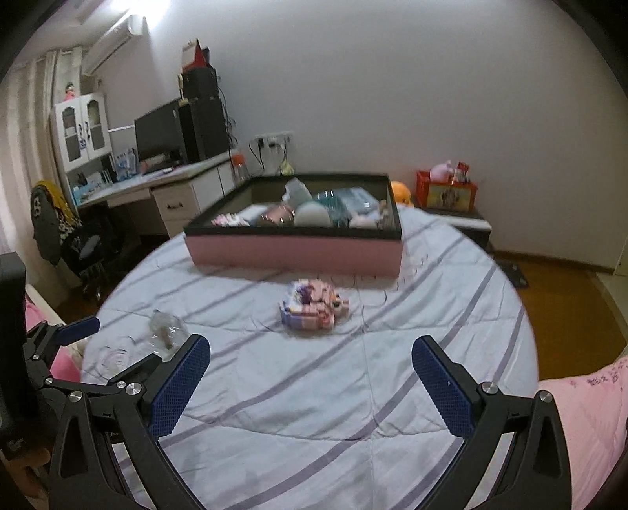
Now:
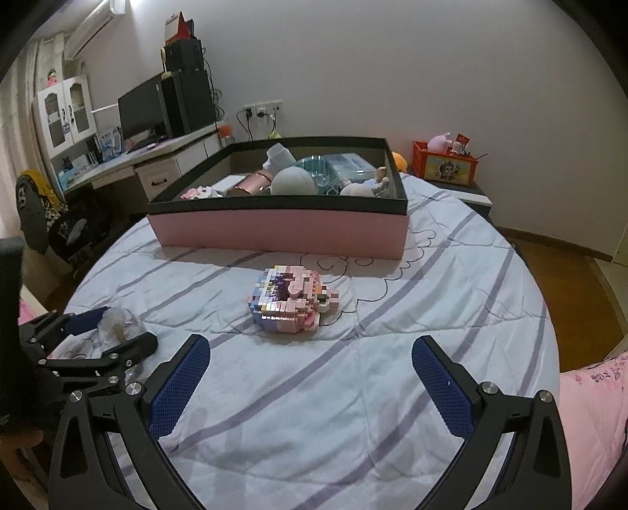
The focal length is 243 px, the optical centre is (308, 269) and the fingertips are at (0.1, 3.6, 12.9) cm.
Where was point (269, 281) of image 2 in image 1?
[295, 290]
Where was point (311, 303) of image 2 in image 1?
[328, 307]
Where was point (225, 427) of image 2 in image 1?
[261, 398]
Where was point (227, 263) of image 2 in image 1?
[257, 279]
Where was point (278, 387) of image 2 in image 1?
[302, 368]
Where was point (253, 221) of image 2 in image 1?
[279, 245]
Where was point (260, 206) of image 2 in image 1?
[283, 233]
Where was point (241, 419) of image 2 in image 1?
[274, 392]
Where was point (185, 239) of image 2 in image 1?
[217, 259]
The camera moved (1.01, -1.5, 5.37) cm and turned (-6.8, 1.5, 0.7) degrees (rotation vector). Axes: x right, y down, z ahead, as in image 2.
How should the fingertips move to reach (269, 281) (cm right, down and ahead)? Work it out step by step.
In image 1: (295, 290)
Lens distortion: small
With the camera's turn undone = (295, 290) rotated by (6.8, -1.5, -0.7) degrees = (289, 261)
Disparity in x = 289 - 269 = 20 px
Pixels from centre = 289 - 308 = -19 px
Depth = (focal length · move right - pixels from centre · move ahead) / disparity = (243 · 1.01 - (-19) · 5.37) / 20 = (245.43 - (-102.03)) / 20 = 347.46 / 20 = 17.4 cm
Right of the camera = (x - centre x) · depth / focal length = (269 - 308) · 17.4 / 243 = -2.8 cm
Down from the camera = (y - centre y) · depth / focal length = (281 - 269) · 17.4 / 243 = 0.9 cm
From the fingertips = (right, down, depth) - fingertips = (-2.8, 0.9, 17.4) - (0.1, 3.6, 12.9) = (-2.9, -2.7, 4.5) cm
Between the fingers? no
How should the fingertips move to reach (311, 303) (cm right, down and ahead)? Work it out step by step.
In image 1: (328, 307)
Lens distortion: small
With the camera's turn undone = (328, 307) rotated by (6.8, -1.5, -0.7) degrees = (322, 278)
Disparity in y = 278 - 303 = -25 px
Pixels from centre = 278 - 269 = 9 px
Depth = (focal length · move down - pixels from centre · move ahead) / disparity = (243 · (-1.5) - 9 · 5.37) / (-25) = (-364.5 - 48.33) / (-25) = -412.83 / (-25) = 16.5 cm
Right of the camera = (x - centre x) · depth / focal length = (311 - 308) · 16.5 / 243 = 0.2 cm
Down from the camera = (y - centre y) · depth / focal length = (303 - 269) · 16.5 / 243 = 2.3 cm
From the fingertips = (right, down, depth) - fingertips = (0.2, 2.3, 16.5) - (0.1, 3.6, 12.9) = (0.1, -1.3, 3.6) cm
Between the fingers? no
